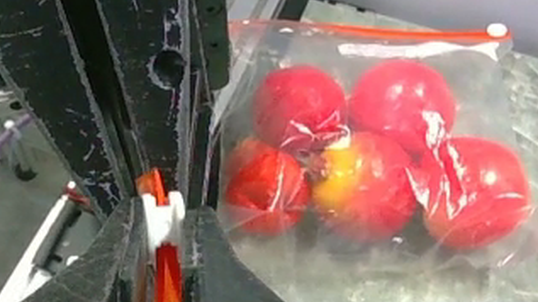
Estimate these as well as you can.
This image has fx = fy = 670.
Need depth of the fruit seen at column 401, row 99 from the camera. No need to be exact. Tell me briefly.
The range from the camera to the fruit seen at column 401, row 99 is 49 centimeters.

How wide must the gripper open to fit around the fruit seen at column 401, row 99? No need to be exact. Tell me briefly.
The real-world width of the fruit seen at column 401, row 99 is close to 8 centimeters.

